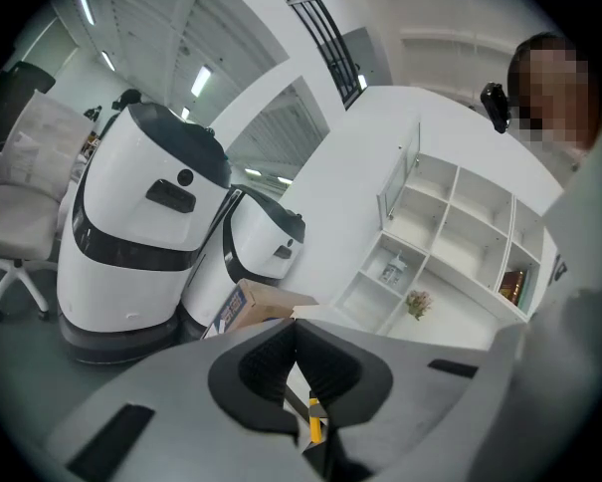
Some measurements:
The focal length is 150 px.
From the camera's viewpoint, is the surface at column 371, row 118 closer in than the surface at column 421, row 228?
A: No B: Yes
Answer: A
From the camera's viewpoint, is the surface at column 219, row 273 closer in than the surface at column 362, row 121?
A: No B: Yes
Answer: B
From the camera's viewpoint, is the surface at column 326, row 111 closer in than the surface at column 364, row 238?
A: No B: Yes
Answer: A
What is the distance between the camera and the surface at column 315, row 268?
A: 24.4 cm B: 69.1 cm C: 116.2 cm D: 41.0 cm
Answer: C
